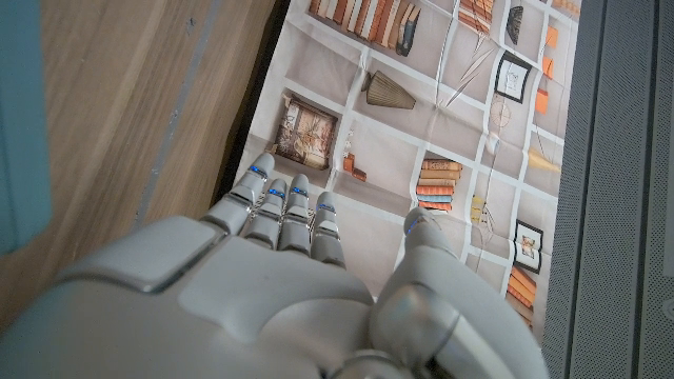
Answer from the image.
How far back from the lens is pixel (269, 143)?
=> 468 mm.
How far does pixel (176, 70) lie from the point of view of this shot?
=> 238 mm.
pixel (558, 332) or pixel (344, 177) nearer to camera
=> Pixel (344, 177).
